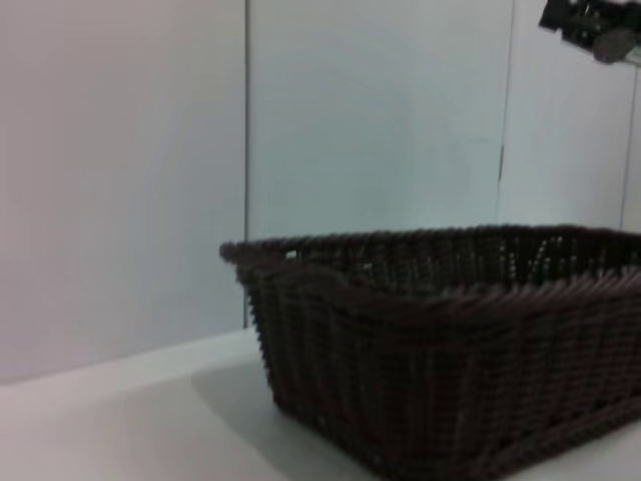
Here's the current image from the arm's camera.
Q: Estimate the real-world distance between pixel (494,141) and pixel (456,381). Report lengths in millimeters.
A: 535 millimeters.
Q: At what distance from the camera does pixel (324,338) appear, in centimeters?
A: 37.7 centimeters.
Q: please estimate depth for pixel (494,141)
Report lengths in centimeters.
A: 79.7 centimeters.
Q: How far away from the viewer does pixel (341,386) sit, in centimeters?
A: 37.9 centimeters.
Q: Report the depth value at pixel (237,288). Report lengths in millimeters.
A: 601 millimeters.
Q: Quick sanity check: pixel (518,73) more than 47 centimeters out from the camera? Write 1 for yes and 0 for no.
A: 1
